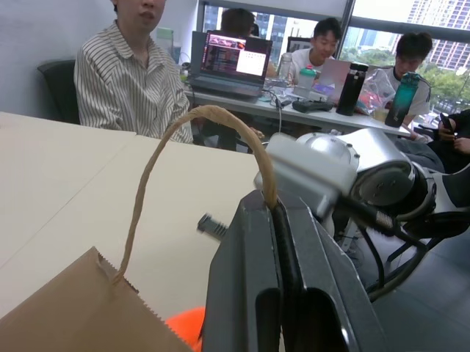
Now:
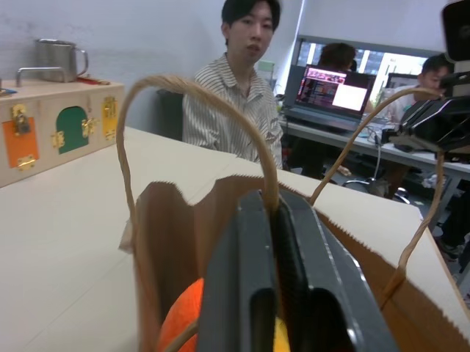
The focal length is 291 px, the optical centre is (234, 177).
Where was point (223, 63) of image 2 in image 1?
[115, 32]
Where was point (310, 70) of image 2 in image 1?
[211, 36]
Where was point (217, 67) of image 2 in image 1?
[107, 36]
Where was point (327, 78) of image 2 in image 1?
[228, 45]
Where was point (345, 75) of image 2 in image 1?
[245, 41]
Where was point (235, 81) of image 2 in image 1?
[131, 52]
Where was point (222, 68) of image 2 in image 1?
[114, 38]
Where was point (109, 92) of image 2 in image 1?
out of view
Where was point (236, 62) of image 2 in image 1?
[130, 31]
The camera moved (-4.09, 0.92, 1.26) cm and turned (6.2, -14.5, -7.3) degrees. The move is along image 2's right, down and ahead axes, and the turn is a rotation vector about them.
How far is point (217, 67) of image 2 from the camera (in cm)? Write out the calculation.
In image 1: (107, 36)
Lens distortion: small
With the camera's turn undone = (107, 36) rotated by (-6.2, 14.5, 7.3) degrees = (206, 72)
Parallax in x = 206 − 217 = -11 px
Pixels from centre = 206 − 234 = -28 px
Depth = (focal length × move right − pixels from centre × move ahead) ÷ parallax = (291 × (-4.09) − (-28) × 1.26) ÷ (-11) = (-1190.19 − (-35.28)) ÷ (-11) = -1154.91 ÷ (-11) = 105.0 cm
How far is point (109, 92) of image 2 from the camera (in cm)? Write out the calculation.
In image 1: out of view, so can't triangulate
Depth by eye ≈ 72.8 cm
